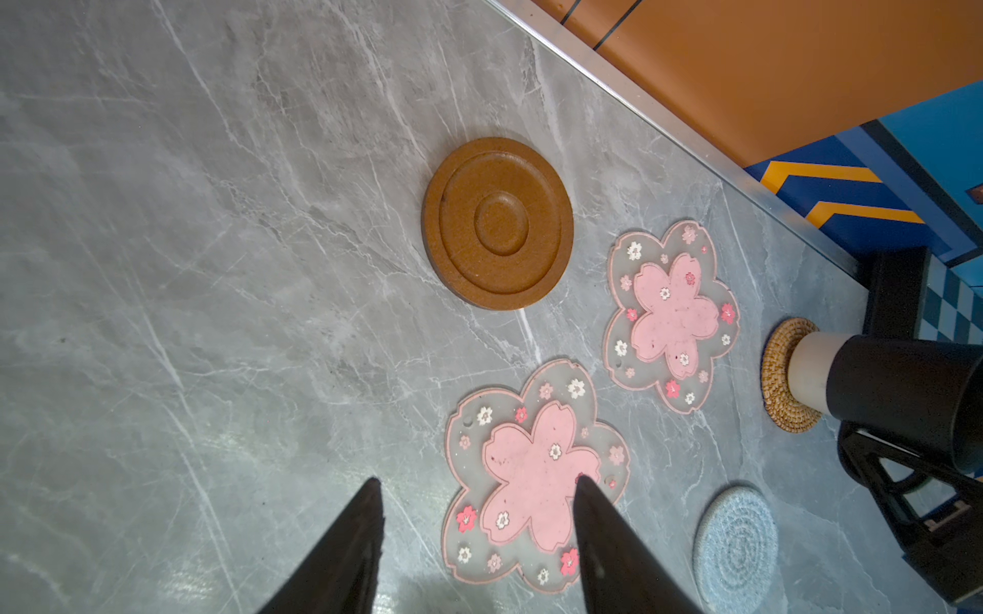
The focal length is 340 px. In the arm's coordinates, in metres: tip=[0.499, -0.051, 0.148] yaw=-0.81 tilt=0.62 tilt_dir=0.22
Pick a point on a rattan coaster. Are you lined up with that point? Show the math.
Rattan coaster: at (780, 372)
Where the gripper would land if it went straight down: (402, 399)
Offset right in the image ~ 0.360 m
Offset up in the image ~ 0.000 m
Image right, in the arm's axes = (cos(yaw), sin(yaw)) = (cos(-0.81), sin(-0.81)) = (0.689, -0.724)
Image up, in the arm's axes = (-sin(yaw), cos(yaw)) = (0.724, 0.689)
Move = offset right * image right + offset up * image up = 0.360 * (0.689, -0.724) + 0.000 * (0.724, 0.689) = (0.248, -0.261) m
New position = tip + move = (0.499, -0.051) + (0.248, -0.261) = (0.747, -0.312) m
Length of the move = sqrt(0.248**2 + (-0.261)**2) = 0.360 m
Lined up (within 0.02 m)? 0.360 >= 0.02, so no
